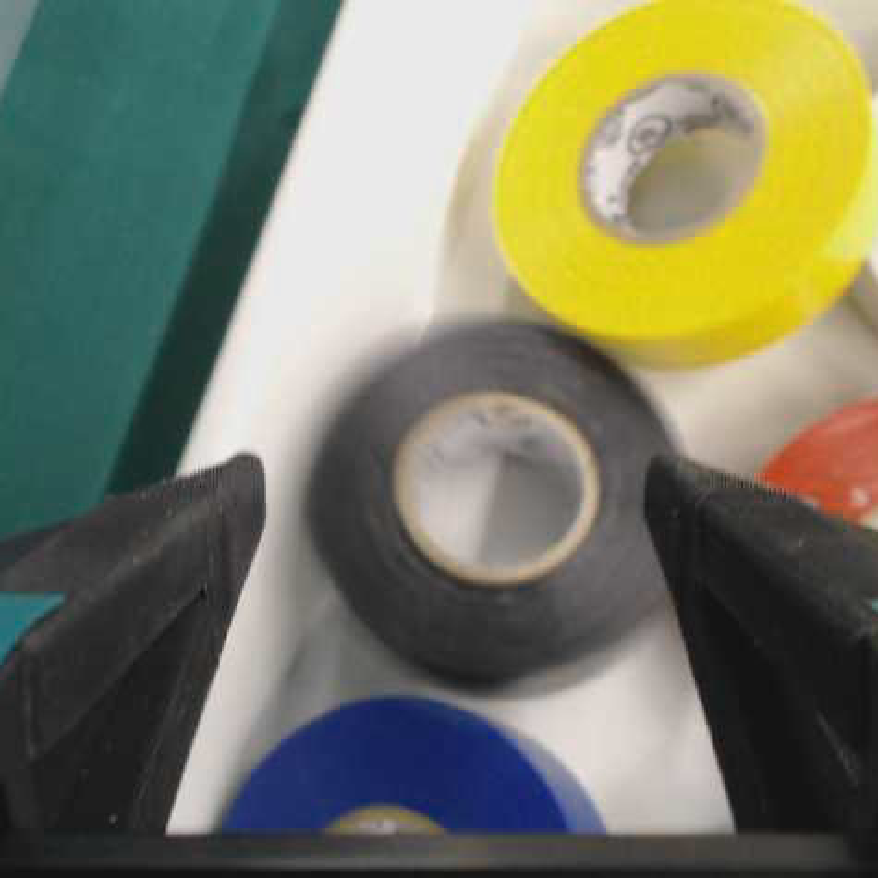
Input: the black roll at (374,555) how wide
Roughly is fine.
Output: Approximately 7 cm.
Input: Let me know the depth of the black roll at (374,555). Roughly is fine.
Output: Approximately 23 cm.
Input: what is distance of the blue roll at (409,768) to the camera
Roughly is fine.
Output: Approximately 20 cm.
